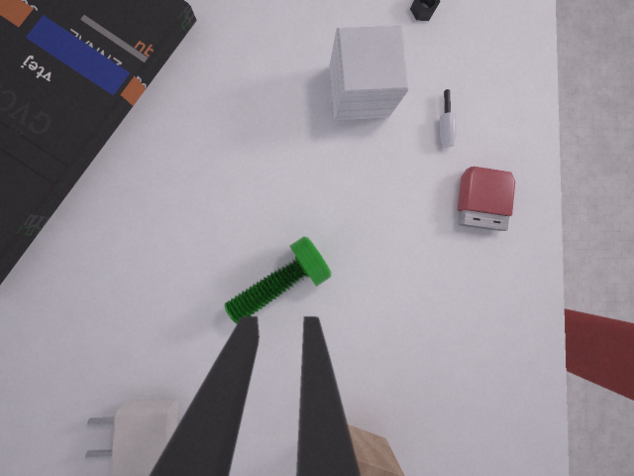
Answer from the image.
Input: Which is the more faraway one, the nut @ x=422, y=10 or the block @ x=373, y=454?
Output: The more distant is the nut.
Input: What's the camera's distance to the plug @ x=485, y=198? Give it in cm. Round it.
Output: Estimated at 20cm.
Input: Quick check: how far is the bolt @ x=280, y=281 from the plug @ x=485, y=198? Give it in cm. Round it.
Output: Somewhere around 14cm.
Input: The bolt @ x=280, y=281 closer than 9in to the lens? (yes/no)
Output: Yes
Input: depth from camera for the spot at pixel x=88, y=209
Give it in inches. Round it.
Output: 8in or so.
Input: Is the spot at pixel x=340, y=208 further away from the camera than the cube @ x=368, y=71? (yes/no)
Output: Yes
